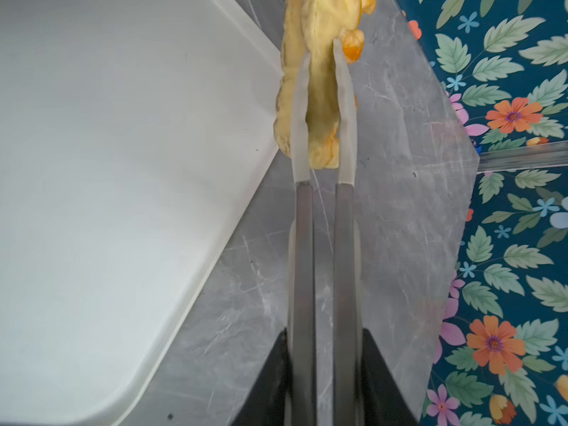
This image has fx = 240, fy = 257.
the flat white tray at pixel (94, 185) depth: 17.7 cm
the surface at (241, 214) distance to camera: 21.7 cm
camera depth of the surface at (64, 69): 16.9 cm
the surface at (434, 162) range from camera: 38.3 cm
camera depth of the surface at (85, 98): 17.3 cm
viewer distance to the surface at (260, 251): 23.6 cm
